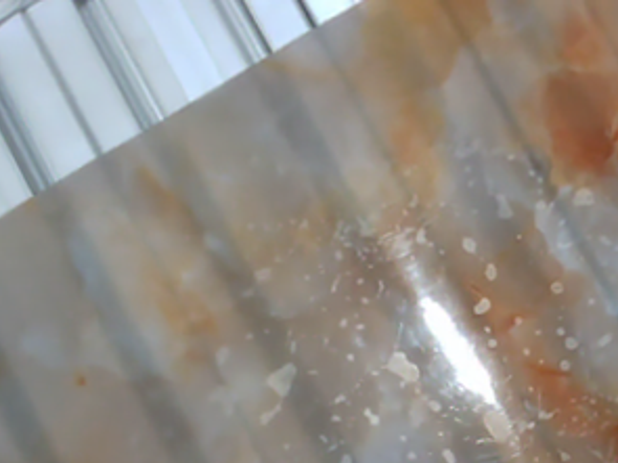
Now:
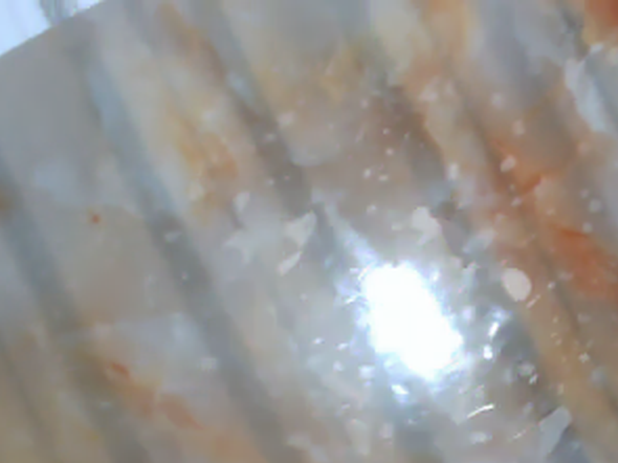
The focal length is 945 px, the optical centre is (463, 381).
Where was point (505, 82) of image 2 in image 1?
[478, 225]
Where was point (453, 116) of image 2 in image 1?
[427, 261]
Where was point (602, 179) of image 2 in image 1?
[578, 316]
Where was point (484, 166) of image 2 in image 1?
[459, 310]
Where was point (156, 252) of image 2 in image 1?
[141, 410]
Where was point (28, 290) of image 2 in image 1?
[18, 454]
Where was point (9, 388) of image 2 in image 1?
out of view
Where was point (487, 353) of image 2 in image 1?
out of view
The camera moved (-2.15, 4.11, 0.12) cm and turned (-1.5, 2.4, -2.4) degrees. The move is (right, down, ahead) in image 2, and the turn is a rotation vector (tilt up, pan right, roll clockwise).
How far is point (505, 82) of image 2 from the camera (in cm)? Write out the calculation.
In image 1: (478, 225)
Lens distortion: small
Without the rotation = (478, 225) rotated by (1.5, -2.4, 2.4) degrees = (445, 199)
Parallax in y = 199 - 82 = 117 px
Pixels from centre = 199 - 381 = -182 px
Depth = (focal length * move down - pixels from centre * move ahead) / parallax = (945 * 4.11 - (-182) * 0.12) / 117 = (3883.95 - (-21.84)) / 117 = 3905.79 / 117 = 33.4 cm
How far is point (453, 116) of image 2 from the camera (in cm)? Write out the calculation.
In image 1: (427, 261)
Lens distortion: small
Without the rotation = (427, 261) rotated by (1.5, -2.4, 2.4) degrees = (393, 233)
Parallax in y = 233 - 116 = 117 px
Pixels from centre = 233 - 381 = -148 px
Depth = (focal length * move down - pixels from centre * move ahead) / parallax = (945 * 4.11 - (-148) * 0.12) / 117 = (3883.95 - (-17.76)) / 117 = 3901.71 / 117 = 33.3 cm
